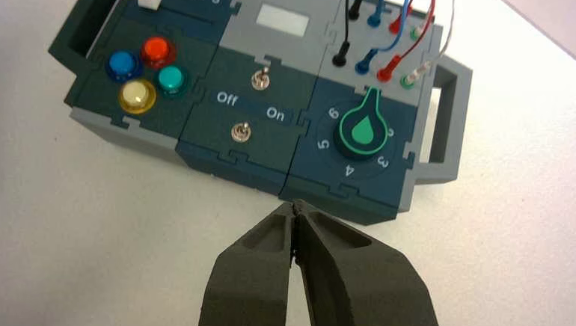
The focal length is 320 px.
Depth comparison of the green-rimmed dial at pixel 362,131 and the point at 488,217: the farther is the point at 488,217.
The direct distance between the point at 421,119 and the green-rimmed dial at pixel 362,131 works out to 7.1 cm.
Measured from the camera, the point at 421,119 is 29.8 cm away.
